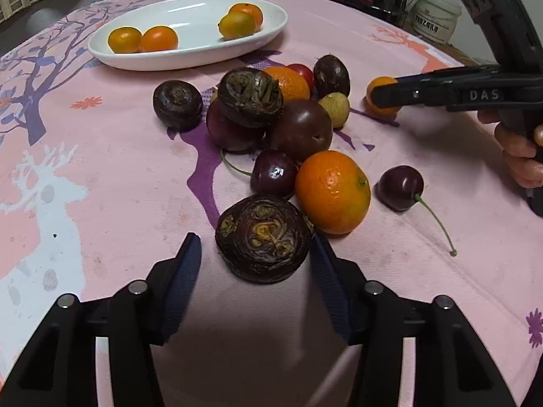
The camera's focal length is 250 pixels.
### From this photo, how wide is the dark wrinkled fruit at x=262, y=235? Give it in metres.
0.041m

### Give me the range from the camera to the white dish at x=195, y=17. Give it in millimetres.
330mm

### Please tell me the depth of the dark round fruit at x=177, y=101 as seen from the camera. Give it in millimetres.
167mm

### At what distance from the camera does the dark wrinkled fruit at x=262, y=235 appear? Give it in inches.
4.2in

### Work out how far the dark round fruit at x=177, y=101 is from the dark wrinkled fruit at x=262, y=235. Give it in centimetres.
11.4cm

